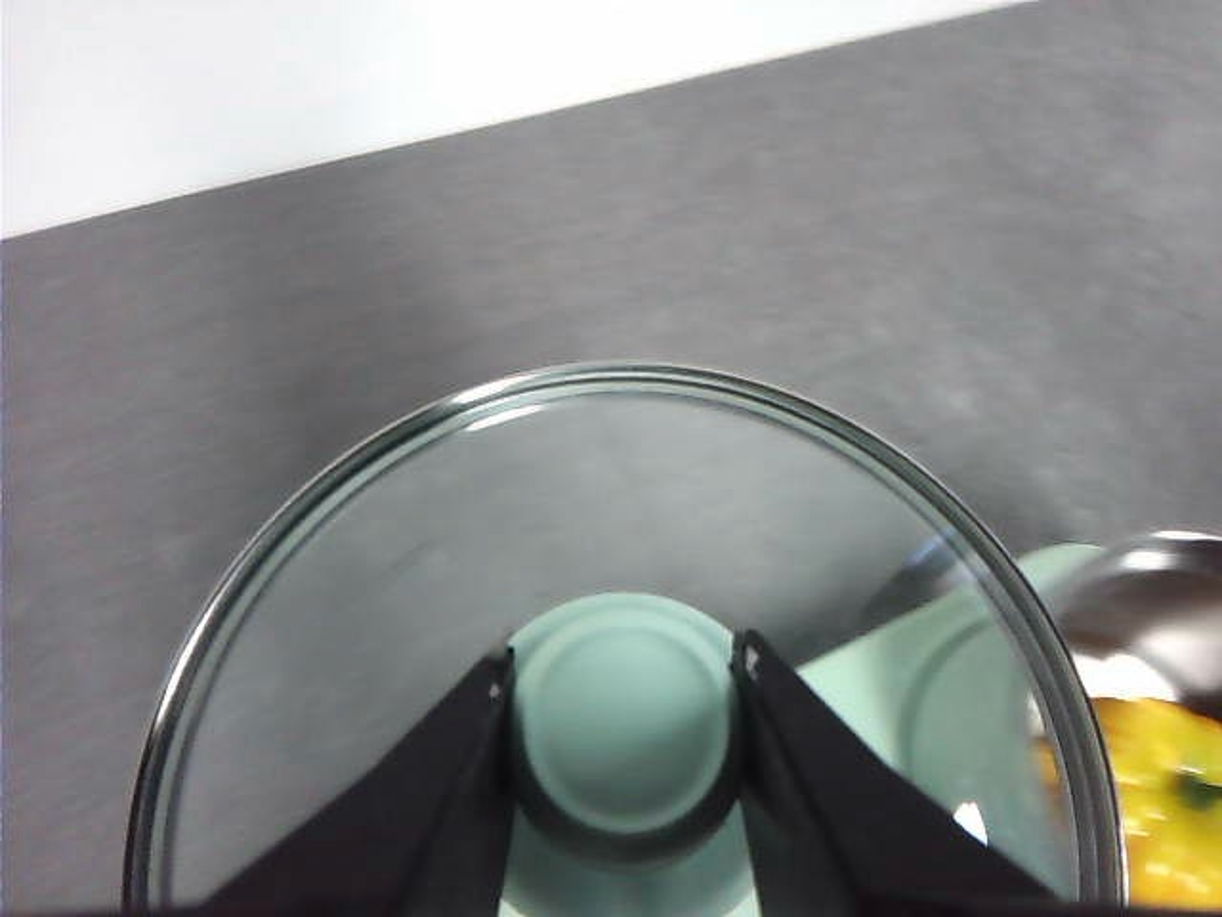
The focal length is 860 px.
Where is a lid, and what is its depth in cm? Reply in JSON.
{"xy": [690, 507], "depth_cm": 40.7}
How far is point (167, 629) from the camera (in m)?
0.377
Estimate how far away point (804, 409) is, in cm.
17.3
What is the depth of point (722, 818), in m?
0.103
